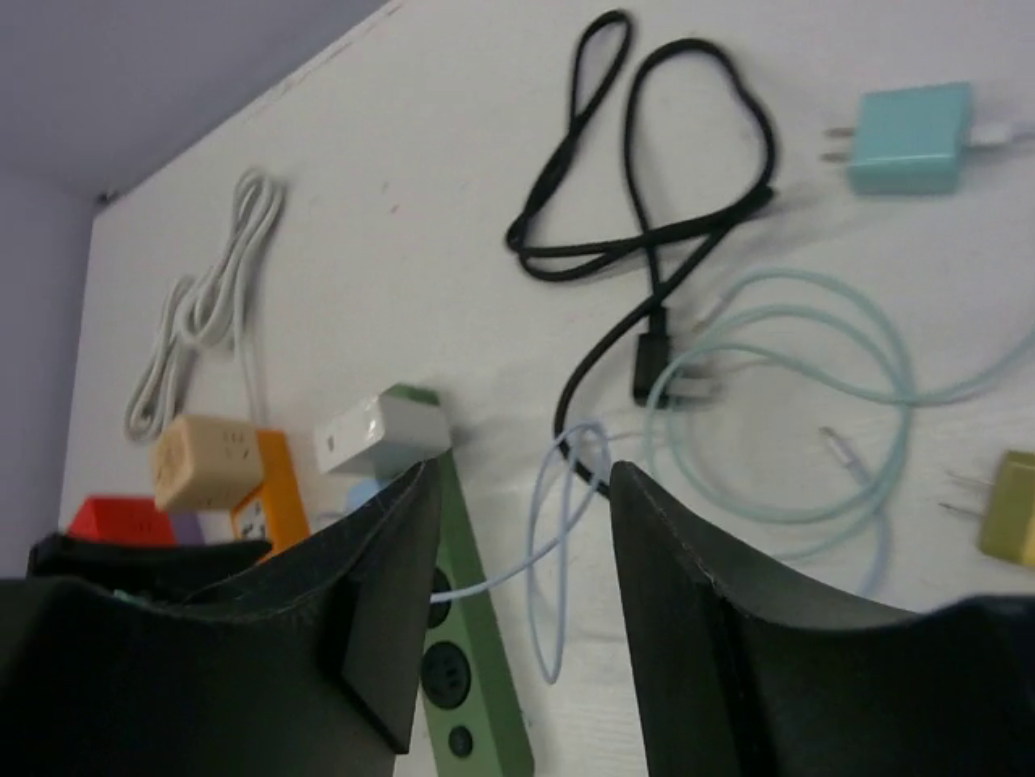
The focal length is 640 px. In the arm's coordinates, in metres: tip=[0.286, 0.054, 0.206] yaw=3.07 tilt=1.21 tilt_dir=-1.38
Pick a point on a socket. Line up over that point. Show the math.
Socket: pixel (206, 460)
Spot straight below the gripper: (757, 518)
Gap right in the image ≈ -0.349 m
Gap up in the image ≈ 0.048 m
Image right, in the arm's axes = (cos(yaw), sin(yaw)) = (cos(3.07), sin(3.07)) = (-0.997, 0.072)
Image up, in the arm's axes = (-sin(yaw), cos(yaw)) = (-0.072, -0.997)
Move = gap right · image right + gap up · image up = -0.349 · (-0.997, 0.072) + 0.048 · (-0.072, -0.997) = (0.344, -0.073) m
Goal = tip + move = (0.286, 0.054) + (0.344, -0.073) = (0.630, -0.019) m
Length of the move = √(0.344² + (-0.073)²) = 0.352 m
Lined up before moving (within 0.02 m)? 0.352 ≥ 0.02, so no
